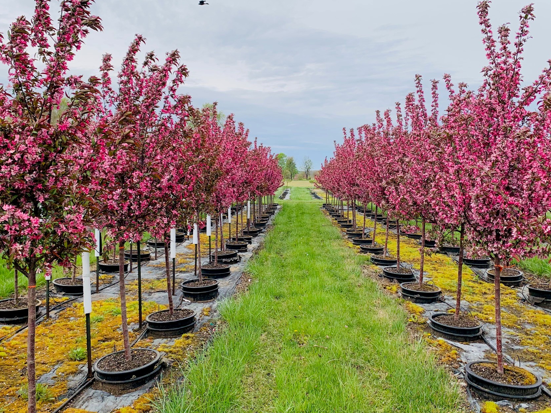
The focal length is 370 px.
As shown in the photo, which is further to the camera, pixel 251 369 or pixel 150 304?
pixel 150 304

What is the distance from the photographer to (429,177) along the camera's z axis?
21.2 ft

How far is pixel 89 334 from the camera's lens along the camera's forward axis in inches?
162

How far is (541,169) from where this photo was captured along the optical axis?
10.1 ft

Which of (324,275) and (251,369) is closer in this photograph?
(251,369)

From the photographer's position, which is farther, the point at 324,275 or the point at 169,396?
the point at 324,275

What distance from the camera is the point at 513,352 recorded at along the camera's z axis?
4.93 m

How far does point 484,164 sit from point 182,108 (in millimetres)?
3804

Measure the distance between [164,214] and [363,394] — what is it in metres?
3.20

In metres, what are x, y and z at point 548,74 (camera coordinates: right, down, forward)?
(2.79, -1.35, 3.91)

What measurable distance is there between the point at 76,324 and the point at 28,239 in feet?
12.2

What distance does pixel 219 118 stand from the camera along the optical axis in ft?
158

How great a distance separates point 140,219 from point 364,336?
3.50 m

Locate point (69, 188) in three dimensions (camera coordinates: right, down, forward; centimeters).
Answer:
(-157, -13, 281)

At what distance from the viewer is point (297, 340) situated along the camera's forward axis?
17.4 feet

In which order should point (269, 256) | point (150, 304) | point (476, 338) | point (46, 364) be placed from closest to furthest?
point (46, 364) → point (476, 338) → point (150, 304) → point (269, 256)

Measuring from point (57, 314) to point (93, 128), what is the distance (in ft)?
13.2

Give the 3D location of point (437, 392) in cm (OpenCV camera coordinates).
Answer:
(167, 193, 384)

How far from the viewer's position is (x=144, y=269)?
9.48 meters

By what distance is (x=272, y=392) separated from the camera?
13.0 ft

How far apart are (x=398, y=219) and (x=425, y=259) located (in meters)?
2.90

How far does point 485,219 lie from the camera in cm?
416

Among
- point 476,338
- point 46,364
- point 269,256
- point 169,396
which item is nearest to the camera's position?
point 169,396
